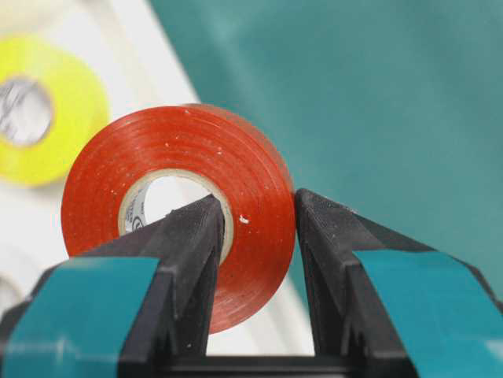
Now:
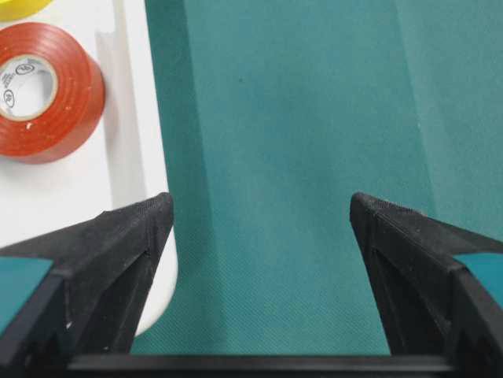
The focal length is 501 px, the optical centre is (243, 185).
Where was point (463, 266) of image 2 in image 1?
on the gripper
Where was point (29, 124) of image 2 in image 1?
hidden
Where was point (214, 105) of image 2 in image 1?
hidden
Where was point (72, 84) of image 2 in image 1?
hidden
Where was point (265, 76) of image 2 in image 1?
[376, 166]
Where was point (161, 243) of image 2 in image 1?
on the gripper
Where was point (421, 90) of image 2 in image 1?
out of view
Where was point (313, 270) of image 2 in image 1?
out of view
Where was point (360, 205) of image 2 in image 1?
on the gripper
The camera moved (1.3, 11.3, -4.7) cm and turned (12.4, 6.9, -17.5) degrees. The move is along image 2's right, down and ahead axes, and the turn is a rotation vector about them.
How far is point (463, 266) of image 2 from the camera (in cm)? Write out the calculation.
In image 1: it moves with the camera, so can't triangulate
Depth by eye: about 9.5 cm
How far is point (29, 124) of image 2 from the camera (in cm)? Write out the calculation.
In image 1: hidden, so can't triangulate
Depth by eye: about 25.9 cm
